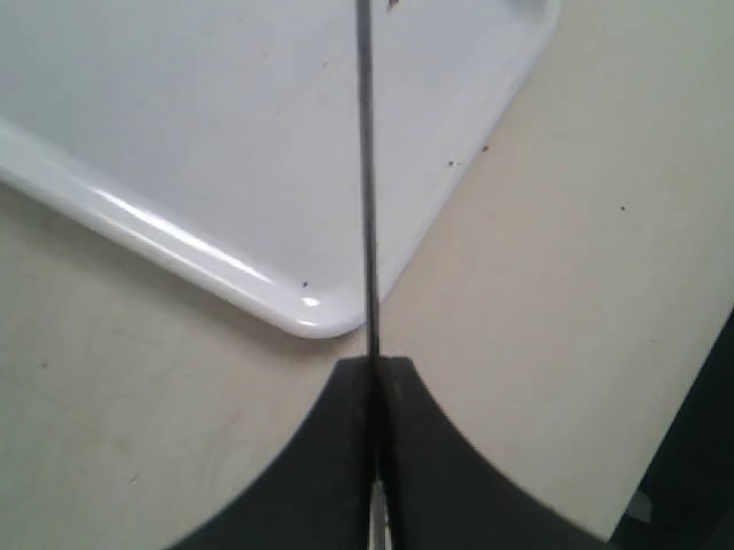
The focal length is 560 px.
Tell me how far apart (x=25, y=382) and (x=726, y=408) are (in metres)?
0.35

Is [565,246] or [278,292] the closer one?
[278,292]

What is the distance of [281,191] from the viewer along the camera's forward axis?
243 millimetres

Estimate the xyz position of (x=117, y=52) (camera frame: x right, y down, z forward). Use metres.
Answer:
(-0.096, -0.077, 0.222)

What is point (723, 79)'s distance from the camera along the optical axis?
0.27 m

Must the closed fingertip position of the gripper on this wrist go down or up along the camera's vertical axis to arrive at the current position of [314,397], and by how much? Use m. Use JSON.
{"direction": "down", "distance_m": 0.037}

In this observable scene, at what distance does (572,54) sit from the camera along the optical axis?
259 mm

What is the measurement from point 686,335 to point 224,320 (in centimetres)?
23.6

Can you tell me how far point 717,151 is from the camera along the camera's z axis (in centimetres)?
28.1

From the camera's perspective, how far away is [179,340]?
0.25 meters

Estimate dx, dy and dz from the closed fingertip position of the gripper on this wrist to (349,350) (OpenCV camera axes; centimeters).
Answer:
(-0.9, 1.5, 14.4)

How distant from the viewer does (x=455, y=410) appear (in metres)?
0.28

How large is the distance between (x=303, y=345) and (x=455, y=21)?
0.16 meters

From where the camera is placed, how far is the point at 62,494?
25.1 centimetres

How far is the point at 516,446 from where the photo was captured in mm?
291

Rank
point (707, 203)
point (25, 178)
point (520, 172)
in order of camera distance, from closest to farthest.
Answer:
point (25, 178), point (520, 172), point (707, 203)

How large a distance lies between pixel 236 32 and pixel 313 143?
0.05m

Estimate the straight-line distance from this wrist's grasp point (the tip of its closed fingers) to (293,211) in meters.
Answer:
0.14

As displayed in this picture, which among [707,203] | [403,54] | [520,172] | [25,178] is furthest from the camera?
[707,203]

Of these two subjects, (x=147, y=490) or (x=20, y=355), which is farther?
(x=147, y=490)

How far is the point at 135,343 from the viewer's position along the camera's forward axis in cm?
24.5

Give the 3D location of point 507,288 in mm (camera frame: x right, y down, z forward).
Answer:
(69, 19, 274)

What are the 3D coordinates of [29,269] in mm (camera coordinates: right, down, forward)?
(-136, 8, 232)

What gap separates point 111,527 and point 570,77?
0.29m

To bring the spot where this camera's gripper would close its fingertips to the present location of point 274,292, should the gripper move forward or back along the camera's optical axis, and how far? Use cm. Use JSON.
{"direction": "forward", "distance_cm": 12.8}

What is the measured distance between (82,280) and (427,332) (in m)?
0.15

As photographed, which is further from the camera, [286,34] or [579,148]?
[579,148]
